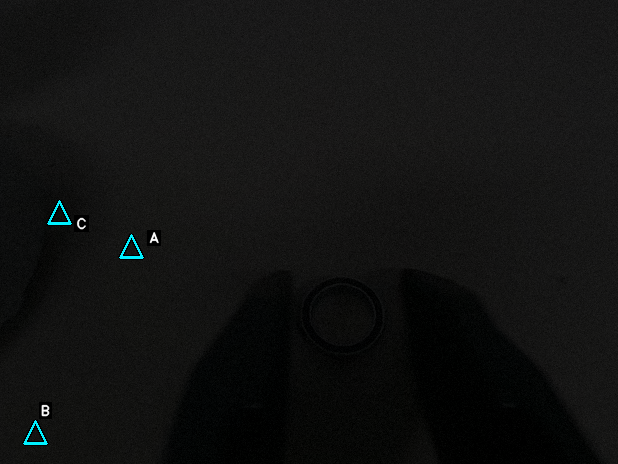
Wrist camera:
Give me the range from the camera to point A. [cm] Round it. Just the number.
11

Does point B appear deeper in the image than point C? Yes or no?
no

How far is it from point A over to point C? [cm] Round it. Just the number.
3

